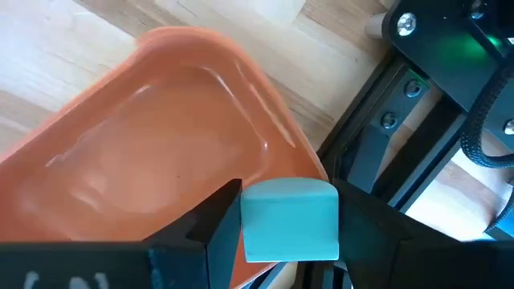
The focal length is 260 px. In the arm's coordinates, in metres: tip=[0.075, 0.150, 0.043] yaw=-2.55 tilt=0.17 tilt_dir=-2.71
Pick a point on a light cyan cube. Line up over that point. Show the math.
Light cyan cube: at (291, 210)
Going straight down, the gripper lands at: (286, 191)
Offset right in the image ≈ -0.002 m
Offset up in the image ≈ 0.003 m
Image right, in the arm's axes = (cos(yaw), sin(yaw)) = (cos(-2.55), sin(-2.55)) = (-0.830, -0.558)
Image up, in the arm's axes = (-sin(yaw), cos(yaw)) = (0.558, -0.830)
Move = offset right × image right + offset up × image up = -0.002 × (-0.830, -0.558) + 0.003 × (0.558, -0.830) = (0.003, -0.001) m
Goal = tip + move = (0.075, 0.150) + (0.003, -0.001) = (0.078, 0.149) m
Distance to move = √(0.003² + (-0.001)²) = 0.003 m
Lined up before the move (within 0.02 m)? 0.003 < 0.02, so yes
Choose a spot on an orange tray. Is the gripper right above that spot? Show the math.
Orange tray: at (144, 152)
Going straight down, the gripper lands at: (286, 191)
Offset right in the image ≈ -0.068 m
Offset up in the image ≈ 0.000 m
Image right, in the arm's axes = (cos(yaw), sin(yaw)) = (cos(-2.55), sin(-2.55)) = (-0.830, -0.558)
Image up, in the arm's axes = (-sin(yaw), cos(yaw)) = (0.558, -0.830)
Move = offset right × image right + offset up × image up = -0.068 × (-0.830, -0.558) + 0.000 × (0.558, -0.830) = (0.056, 0.038) m
Goal = tip + move = (0.075, 0.150) + (0.056, 0.038) = (0.131, 0.188) m
Distance to move = √(0.056² + 0.038²) = 0.068 m
Lined up (within 0.02 m)? 0.068 ≥ 0.02, so no
